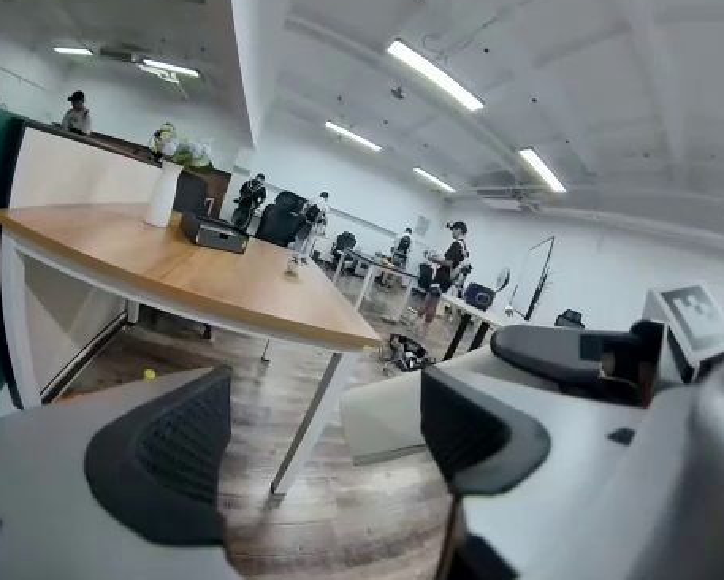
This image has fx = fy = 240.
Input: How far is the dark box seen at (214,232) to point (333,65) (feet)? Leave out the unit.
Output: 13.0
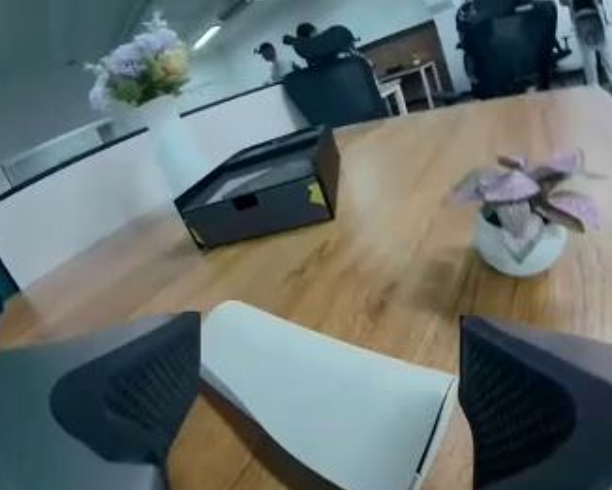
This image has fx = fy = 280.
Input: How far is point (539,149) to point (280,250) (feet)? Leave out the unit.
Output: 1.2
